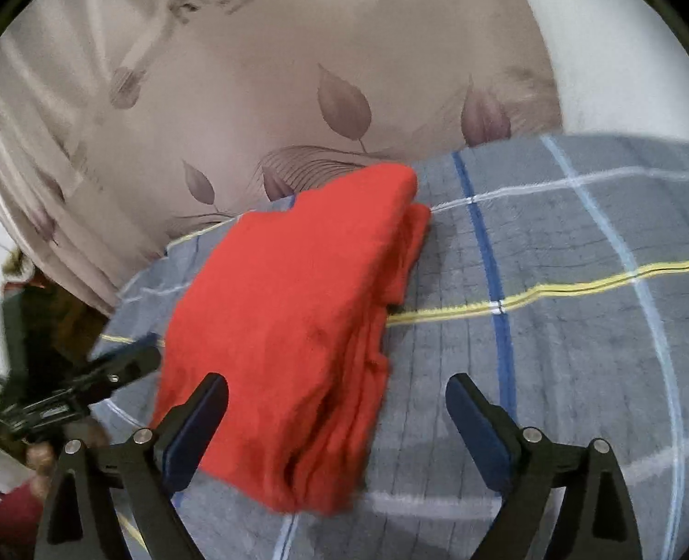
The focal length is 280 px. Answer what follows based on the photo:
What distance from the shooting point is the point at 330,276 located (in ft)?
0.53

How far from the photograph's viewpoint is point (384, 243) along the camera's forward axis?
161 mm

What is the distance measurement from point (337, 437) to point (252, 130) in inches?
13.38

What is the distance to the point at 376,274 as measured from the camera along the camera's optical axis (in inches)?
6.27

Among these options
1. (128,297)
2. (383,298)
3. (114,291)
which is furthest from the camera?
(114,291)

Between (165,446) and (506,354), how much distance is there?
0.15 metres

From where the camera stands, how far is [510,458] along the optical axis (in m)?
0.06

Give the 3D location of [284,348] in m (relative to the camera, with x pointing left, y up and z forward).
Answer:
(0.031, -0.035, 0.142)

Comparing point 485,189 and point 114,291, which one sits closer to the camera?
point 485,189

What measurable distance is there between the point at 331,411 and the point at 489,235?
0.527 feet

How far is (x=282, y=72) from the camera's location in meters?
0.23

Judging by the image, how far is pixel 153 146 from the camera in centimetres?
34.4

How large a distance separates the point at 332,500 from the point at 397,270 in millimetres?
142

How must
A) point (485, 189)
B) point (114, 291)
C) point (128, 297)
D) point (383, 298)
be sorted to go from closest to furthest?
point (383, 298), point (485, 189), point (128, 297), point (114, 291)

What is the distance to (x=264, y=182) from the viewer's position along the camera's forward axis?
0.38 meters

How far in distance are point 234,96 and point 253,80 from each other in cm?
3.6

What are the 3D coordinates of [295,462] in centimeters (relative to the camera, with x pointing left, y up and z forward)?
(2.3, -8.6, 11.3)

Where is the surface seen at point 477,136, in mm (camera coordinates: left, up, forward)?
(-145, 159, 259)

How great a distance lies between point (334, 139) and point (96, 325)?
3.950 feet

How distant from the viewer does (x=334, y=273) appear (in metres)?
0.16

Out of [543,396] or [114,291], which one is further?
[114,291]

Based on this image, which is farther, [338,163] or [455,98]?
[338,163]

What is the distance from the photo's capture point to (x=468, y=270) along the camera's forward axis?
17.7cm
